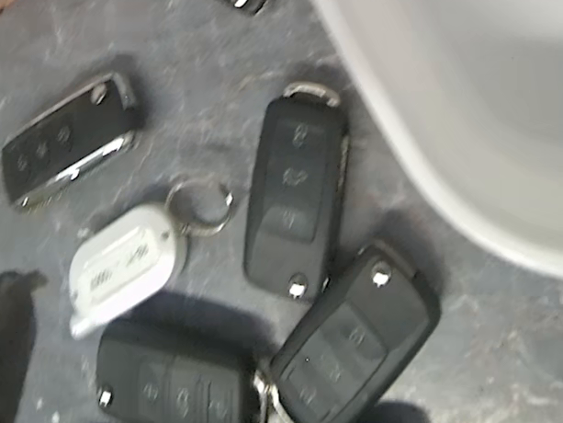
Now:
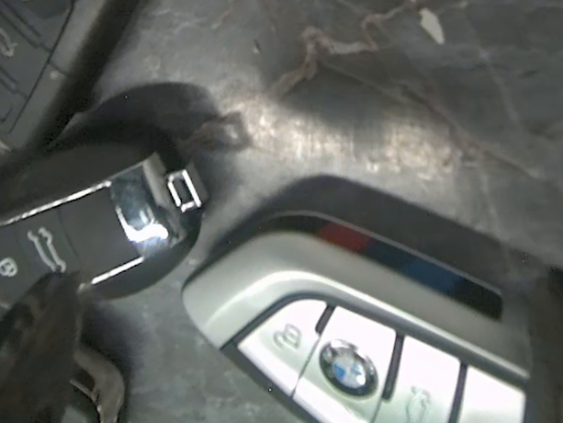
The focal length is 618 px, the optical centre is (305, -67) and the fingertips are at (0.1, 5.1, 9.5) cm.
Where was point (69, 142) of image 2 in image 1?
out of view
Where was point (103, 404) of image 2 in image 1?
out of view
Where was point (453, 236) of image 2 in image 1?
out of view
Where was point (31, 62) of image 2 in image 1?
[350, 386]
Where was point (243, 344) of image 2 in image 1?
out of view
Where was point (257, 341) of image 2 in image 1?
out of view
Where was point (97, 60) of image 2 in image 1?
[385, 387]
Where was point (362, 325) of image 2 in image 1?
out of view
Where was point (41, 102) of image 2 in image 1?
[349, 413]
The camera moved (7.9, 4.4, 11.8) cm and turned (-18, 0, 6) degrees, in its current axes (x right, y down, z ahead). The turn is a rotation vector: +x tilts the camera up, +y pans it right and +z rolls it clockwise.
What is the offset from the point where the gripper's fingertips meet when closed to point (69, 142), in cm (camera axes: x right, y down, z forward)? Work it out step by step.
Same point in image 1: out of view, so can't triangulate
Depth ≈ 12.8 cm
Right of the camera ≈ -4.9 cm
Down from the camera ≈ 4.0 cm
From the fingertips = (right, down, depth) − fingertips = (-4.9, 4.0, 12.8) − (0.1, 5.1, 9.5) = (-5.0, -1.1, 3.3) cm
Is that point where the fingertips would close? no
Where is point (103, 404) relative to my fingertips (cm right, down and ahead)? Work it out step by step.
Same point in image 1: out of view, so can't triangulate
Depth ≈ 14.5 cm
Right of the camera ≈ -4.8 cm
Down from the camera ≈ 10.3 cm
From the fingertips = (right, down, depth) − fingertips = (-4.8, 10.3, 14.5) − (0.1, 5.1, 9.5) = (-4.9, 5.2, 5.0) cm
Is that point where the fingertips would close? no
